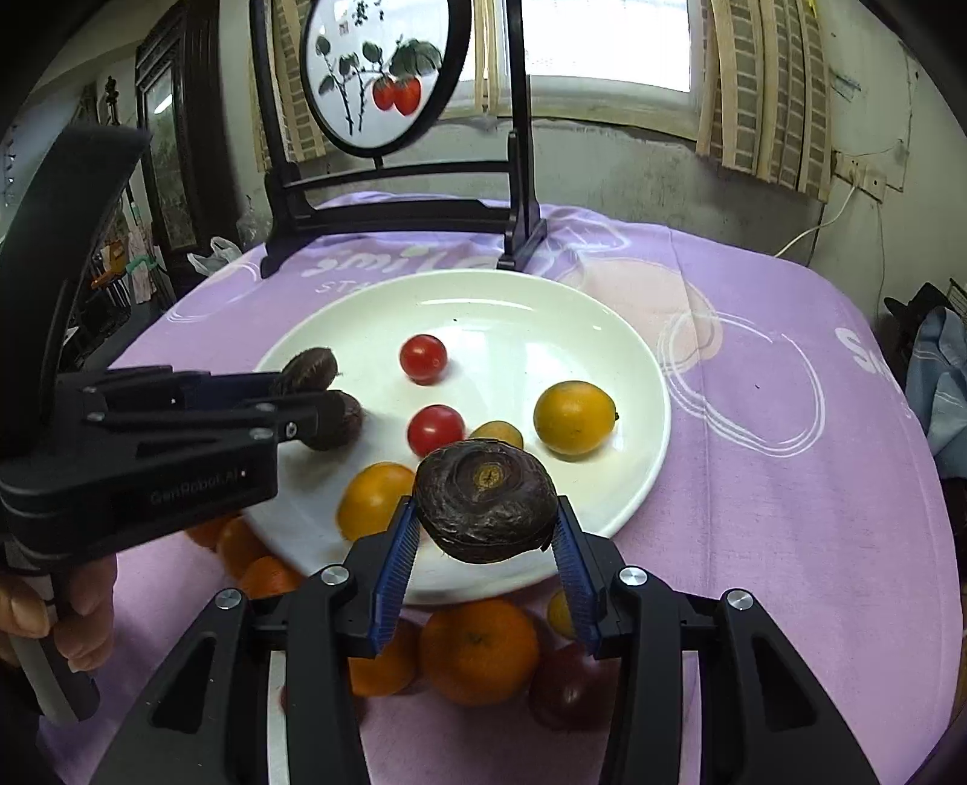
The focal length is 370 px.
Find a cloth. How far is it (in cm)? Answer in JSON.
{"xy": [797, 489], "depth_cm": 15.9}
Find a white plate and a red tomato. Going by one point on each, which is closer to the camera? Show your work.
White plate: pixel (515, 333), depth ≈ 26.7 cm
Red tomato: pixel (434, 426), depth ≈ 18.1 cm
Compare the depths: 18.1 < 26.7
Answer: red tomato
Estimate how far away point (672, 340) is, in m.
0.250
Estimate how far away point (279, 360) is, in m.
0.233
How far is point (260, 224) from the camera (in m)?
1.149
